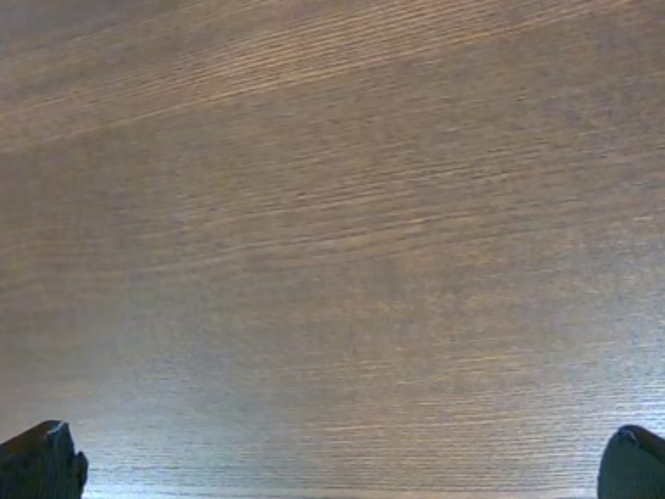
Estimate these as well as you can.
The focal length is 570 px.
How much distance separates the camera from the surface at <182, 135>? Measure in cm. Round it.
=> 35 cm, roughly.
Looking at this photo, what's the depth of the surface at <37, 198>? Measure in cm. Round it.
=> Estimated at 38 cm.
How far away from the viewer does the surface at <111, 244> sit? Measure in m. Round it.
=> That's 0.37 m.
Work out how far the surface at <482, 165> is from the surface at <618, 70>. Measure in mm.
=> About 82 mm apart.
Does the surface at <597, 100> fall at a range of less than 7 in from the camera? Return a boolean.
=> false
